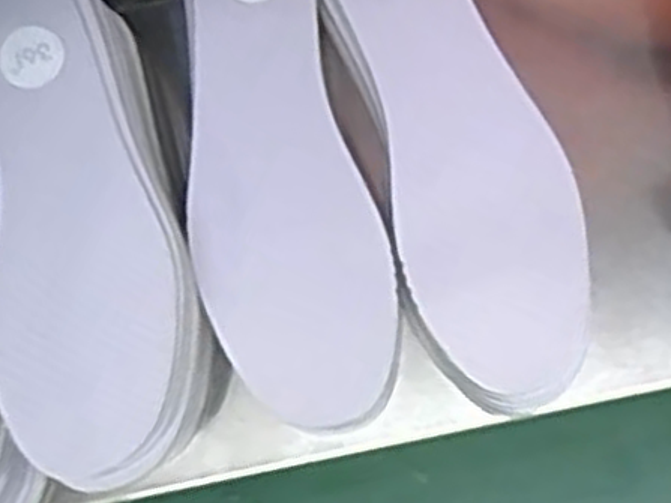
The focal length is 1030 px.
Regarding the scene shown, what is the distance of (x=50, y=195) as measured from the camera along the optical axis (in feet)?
1.420

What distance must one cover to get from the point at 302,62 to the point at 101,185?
10.5cm

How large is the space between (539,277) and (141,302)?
164 mm

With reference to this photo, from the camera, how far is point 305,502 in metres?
0.490

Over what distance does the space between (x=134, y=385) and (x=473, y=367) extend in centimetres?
13.5

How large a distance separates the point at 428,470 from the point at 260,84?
0.195 m

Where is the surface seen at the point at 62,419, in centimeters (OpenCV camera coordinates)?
(-10.1, 6.3, 40.2)

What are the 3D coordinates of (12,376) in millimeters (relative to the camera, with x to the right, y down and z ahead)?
(-121, 47, 409)

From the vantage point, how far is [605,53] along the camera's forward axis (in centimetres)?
51.0

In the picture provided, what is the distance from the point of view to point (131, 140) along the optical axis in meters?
0.437

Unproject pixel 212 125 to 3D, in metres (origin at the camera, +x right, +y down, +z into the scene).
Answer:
(-0.054, -0.056, 0.463)

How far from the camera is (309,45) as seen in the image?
468mm

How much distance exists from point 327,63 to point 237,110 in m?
0.045

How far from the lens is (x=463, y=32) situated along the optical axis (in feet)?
1.491

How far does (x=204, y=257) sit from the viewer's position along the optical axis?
0.453 meters

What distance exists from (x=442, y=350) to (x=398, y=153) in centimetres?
8.8

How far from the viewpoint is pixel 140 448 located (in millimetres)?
402

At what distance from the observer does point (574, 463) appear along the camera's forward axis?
1.565 ft
